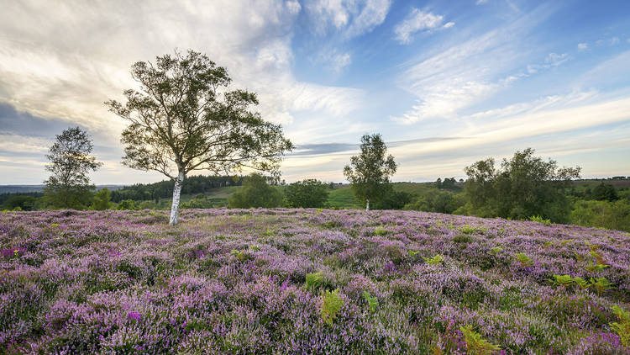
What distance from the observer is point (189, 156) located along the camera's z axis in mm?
16688

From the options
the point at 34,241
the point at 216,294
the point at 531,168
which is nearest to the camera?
the point at 216,294

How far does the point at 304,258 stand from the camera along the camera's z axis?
7113 millimetres

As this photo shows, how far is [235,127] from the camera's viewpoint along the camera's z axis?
16906 mm

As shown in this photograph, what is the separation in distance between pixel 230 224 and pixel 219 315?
11.4 meters

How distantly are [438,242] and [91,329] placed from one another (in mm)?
10397

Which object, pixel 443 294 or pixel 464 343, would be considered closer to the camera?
pixel 464 343

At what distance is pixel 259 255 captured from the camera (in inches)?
278

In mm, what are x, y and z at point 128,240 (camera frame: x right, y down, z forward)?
(-7572, 2547, 9219)

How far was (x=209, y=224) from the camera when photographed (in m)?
14.7

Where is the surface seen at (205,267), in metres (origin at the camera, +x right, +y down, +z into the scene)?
(-3.09, 2.52, 6.38)

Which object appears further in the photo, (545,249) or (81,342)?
(545,249)

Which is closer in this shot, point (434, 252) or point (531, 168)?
point (434, 252)

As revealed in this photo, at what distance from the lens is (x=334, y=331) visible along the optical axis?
343 cm

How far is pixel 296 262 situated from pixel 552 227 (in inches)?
768

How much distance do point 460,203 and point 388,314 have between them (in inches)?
3482

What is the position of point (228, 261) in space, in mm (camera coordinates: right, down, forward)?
(-2500, 2427, 6578)

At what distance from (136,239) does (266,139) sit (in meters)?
10.1

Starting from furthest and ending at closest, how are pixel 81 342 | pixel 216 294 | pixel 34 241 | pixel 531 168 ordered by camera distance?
pixel 531 168
pixel 34 241
pixel 216 294
pixel 81 342

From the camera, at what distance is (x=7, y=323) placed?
353cm

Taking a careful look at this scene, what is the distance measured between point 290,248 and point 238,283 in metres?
3.65

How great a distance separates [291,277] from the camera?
575 cm

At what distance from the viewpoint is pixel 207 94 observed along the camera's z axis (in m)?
16.7
